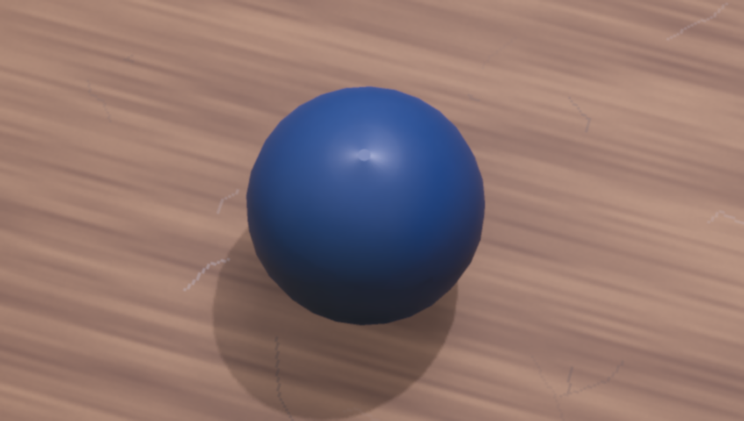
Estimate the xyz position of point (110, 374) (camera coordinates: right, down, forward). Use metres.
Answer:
(-0.063, 0.040, 0.606)

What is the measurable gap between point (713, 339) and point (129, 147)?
15.4 centimetres

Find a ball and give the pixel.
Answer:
[365, 205]

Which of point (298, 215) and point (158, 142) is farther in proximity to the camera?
point (158, 142)

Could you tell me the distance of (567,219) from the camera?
2.039ft

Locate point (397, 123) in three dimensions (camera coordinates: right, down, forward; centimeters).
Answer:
(0.6, -2.0, 57.3)

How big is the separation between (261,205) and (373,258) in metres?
0.03

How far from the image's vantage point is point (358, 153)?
567 millimetres

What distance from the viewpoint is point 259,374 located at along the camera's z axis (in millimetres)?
606

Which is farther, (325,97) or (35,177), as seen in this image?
(35,177)

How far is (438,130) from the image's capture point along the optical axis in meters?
0.58

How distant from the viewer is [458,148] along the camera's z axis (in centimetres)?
58.0

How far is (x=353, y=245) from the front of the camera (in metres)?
0.57

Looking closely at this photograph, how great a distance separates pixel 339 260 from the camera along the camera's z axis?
1.863 feet

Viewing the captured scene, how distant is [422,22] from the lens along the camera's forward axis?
2.114ft

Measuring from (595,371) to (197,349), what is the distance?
3.82 inches

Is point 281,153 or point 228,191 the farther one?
point 228,191
